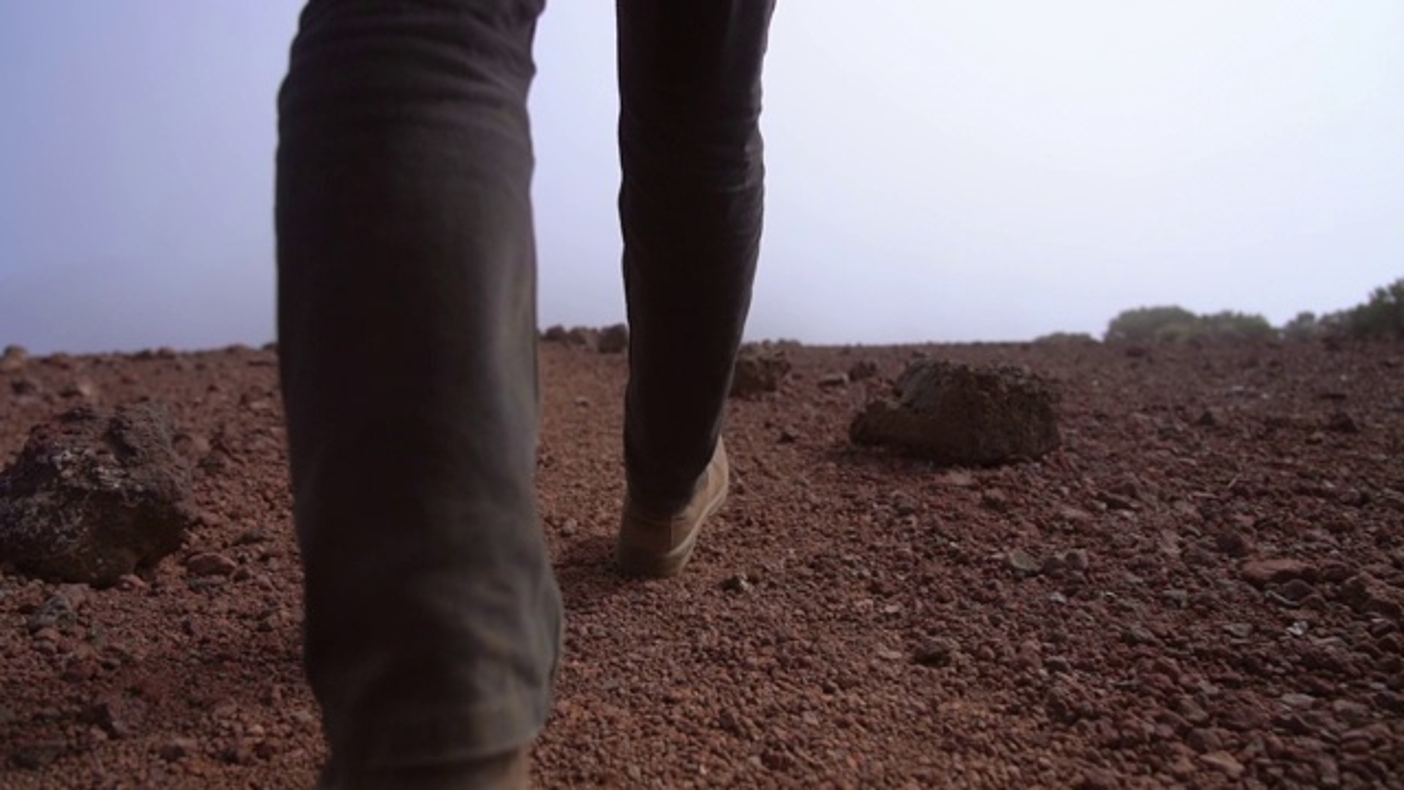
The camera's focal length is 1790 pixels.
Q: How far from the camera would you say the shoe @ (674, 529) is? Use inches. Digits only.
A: 80.8
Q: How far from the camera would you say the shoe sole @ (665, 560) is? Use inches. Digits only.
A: 81.3
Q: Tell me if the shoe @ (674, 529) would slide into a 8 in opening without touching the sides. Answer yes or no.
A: Yes
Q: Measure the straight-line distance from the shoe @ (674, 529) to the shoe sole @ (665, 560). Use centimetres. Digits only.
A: 4.0
